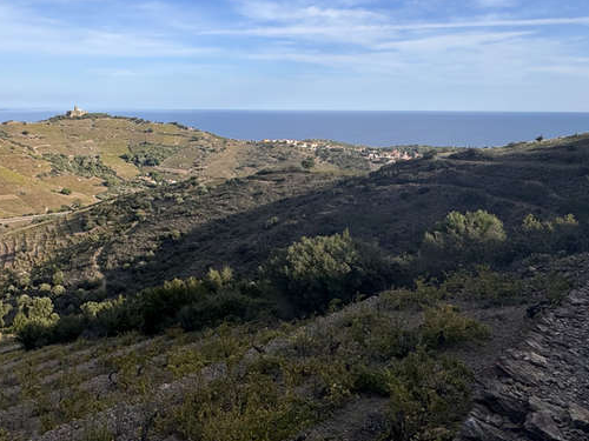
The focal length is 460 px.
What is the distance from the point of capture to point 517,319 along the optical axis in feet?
49.9

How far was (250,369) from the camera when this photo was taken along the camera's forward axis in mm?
13198

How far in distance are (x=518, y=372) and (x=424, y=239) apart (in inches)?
723

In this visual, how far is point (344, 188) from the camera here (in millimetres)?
54047

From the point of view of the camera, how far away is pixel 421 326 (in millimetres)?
14481

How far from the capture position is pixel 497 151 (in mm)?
63745

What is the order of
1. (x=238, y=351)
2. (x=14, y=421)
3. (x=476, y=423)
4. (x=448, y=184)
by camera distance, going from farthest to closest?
(x=448, y=184)
(x=238, y=351)
(x=14, y=421)
(x=476, y=423)

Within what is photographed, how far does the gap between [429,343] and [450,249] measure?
12326 millimetres

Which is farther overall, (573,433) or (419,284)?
(419,284)

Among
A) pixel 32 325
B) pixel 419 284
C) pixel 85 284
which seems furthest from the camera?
pixel 85 284

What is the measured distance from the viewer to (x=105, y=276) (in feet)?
137

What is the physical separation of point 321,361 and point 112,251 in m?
40.7

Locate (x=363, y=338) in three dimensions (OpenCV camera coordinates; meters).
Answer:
(1.60, 3.16, 14.45)

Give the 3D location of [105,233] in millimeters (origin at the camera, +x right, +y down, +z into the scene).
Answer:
(-24638, 1759, 56158)

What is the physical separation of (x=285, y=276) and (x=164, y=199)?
47.3 m

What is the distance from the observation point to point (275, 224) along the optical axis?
4492cm

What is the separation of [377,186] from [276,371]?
1599 inches

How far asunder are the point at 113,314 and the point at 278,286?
886 centimetres

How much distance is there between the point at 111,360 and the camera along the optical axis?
1712 centimetres

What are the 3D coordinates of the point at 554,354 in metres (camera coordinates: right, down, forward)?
(5.04, 2.60, 11.70)

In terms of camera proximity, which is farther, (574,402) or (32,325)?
(32,325)

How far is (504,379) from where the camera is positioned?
1044 cm

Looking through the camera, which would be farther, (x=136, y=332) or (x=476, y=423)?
(x=136, y=332)
